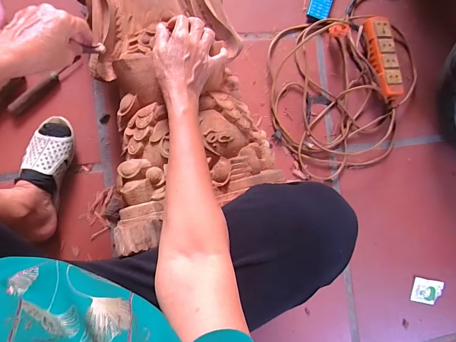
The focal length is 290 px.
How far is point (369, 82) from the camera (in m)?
0.648
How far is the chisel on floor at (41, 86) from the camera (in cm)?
59.2
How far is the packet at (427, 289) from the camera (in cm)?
74.5
